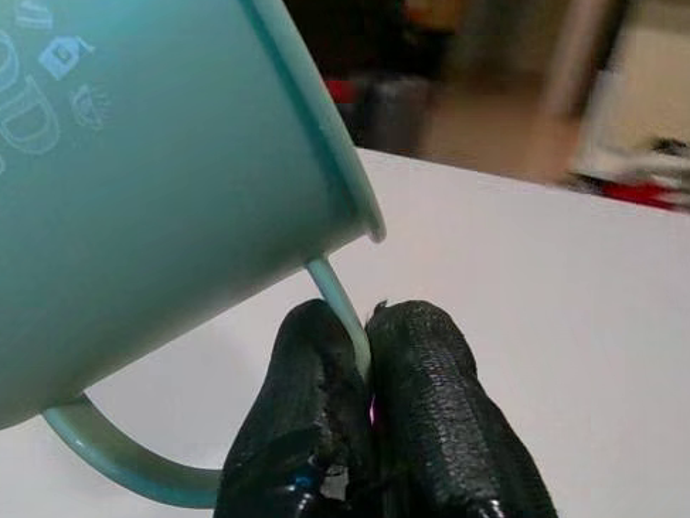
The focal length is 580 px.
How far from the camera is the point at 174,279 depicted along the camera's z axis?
87mm

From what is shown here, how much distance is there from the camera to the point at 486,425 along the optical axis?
66 millimetres

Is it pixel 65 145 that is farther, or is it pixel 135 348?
pixel 135 348

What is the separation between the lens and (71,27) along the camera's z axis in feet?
0.238

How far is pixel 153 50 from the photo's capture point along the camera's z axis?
73mm

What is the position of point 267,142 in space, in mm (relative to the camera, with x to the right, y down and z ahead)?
(-10, -16, 77)

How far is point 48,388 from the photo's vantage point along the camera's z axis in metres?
0.097

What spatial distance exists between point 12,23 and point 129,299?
4.1 centimetres

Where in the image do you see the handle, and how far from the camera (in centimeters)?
[340, 312], 9.0 centimeters

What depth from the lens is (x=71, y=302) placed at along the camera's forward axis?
0.085 meters

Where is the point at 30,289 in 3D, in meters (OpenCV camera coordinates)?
(-0.047, 0.005, 0.083)

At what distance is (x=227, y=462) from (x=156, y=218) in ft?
0.115

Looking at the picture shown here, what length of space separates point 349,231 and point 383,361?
0.066 ft

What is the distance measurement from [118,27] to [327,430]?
0.056m

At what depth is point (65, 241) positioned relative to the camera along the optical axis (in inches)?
3.15

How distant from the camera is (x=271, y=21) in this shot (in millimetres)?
70

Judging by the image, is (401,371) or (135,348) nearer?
(401,371)
